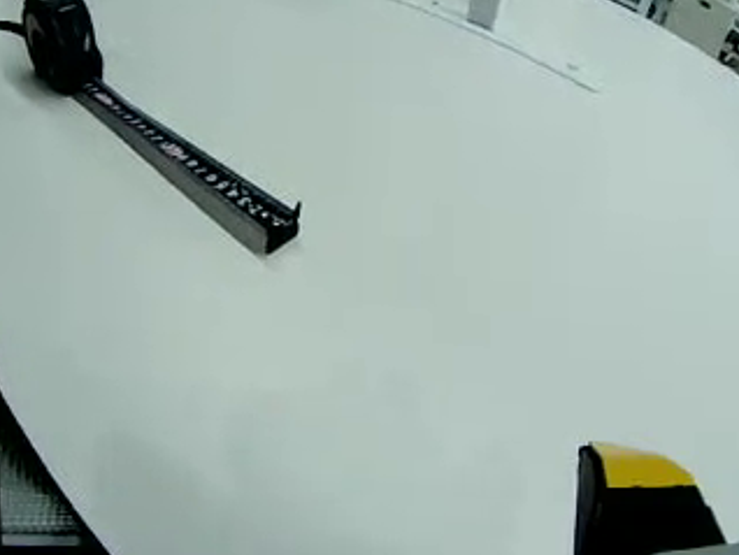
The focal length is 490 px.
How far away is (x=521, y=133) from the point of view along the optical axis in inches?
16.06

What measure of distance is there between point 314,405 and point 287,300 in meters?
0.06

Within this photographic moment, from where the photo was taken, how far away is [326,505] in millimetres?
191

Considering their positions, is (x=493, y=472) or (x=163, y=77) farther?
(x=163, y=77)

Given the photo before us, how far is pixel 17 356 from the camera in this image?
194 millimetres

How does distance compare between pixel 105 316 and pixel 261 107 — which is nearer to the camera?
pixel 105 316

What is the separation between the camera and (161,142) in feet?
0.98

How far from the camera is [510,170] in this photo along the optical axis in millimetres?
367

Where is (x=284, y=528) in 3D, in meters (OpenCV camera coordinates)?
(-0.030, 0.103, 0.181)

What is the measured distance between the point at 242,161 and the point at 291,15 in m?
0.28

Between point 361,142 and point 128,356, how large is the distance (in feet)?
0.73

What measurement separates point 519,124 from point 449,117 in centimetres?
7.1

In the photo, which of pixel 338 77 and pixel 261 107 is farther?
pixel 338 77

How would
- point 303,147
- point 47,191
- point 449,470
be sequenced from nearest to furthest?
point 449,470 → point 47,191 → point 303,147

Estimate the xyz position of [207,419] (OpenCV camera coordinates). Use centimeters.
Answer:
(-6.9, 6.4, 20.3)

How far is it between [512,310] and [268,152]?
19.1 cm

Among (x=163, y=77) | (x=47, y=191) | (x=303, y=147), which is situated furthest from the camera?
(x=163, y=77)

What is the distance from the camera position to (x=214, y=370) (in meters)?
0.22

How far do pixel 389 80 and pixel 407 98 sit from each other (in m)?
0.03

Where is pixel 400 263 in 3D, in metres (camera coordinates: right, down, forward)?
(0.018, -0.008, 0.283)

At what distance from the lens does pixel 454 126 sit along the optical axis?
39.1cm

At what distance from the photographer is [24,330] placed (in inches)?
8.02

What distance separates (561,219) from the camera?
340mm
